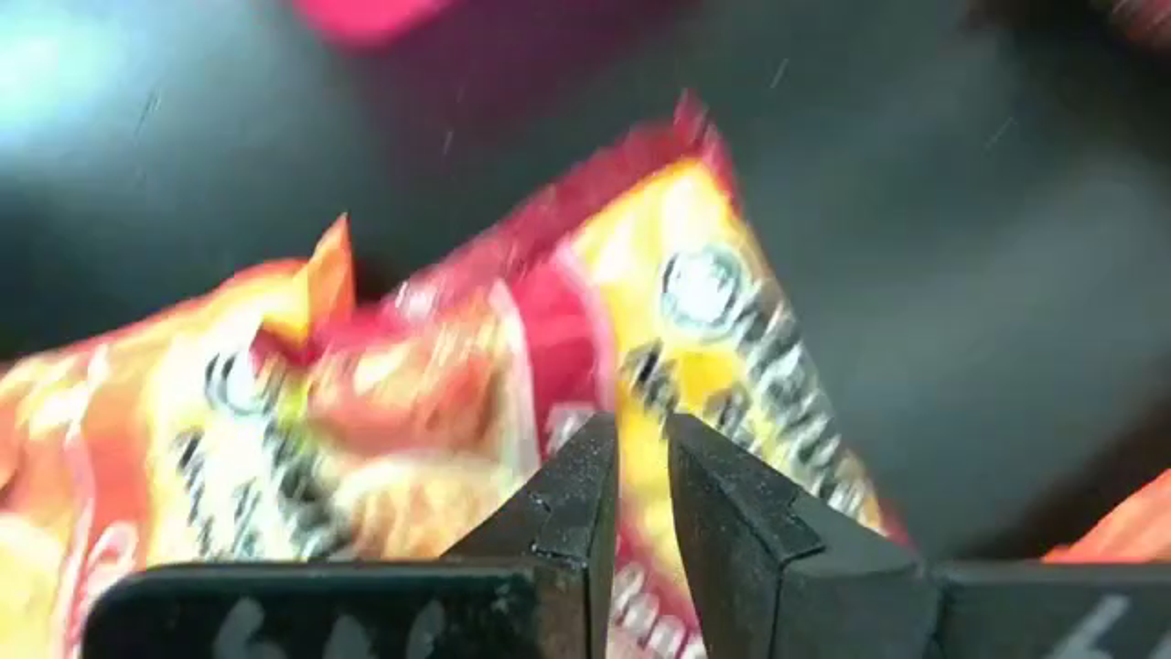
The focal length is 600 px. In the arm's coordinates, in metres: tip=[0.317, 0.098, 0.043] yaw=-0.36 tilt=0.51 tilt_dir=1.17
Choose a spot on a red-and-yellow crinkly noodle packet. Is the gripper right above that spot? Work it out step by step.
Red-and-yellow crinkly noodle packet: at (734, 367)
Where the gripper would land: (642, 437)
Gap right in the picture ≈ 0.018 m
Gap up in the picture ≈ 0.013 m
Picture right, in the arm's axes = (cos(yaw), sin(yaw)) = (cos(-0.36), sin(-0.36)) = (0.936, -0.352)
Picture up, in the arm's axes = (-sin(yaw), cos(yaw)) = (0.352, 0.936)
Move = gap right × picture right + gap up × picture up = 0.018 × (0.936, -0.352) + 0.013 × (0.352, 0.936) = (0.021, 0.006) m
Goal = tip + move = (0.317, 0.098) + (0.021, 0.006) = (0.338, 0.104) m
Distance to move = √(0.021² + 0.006²) = 0.022 m
Lined up (within 0.02 m)? 0.022 ≥ 0.02, so no
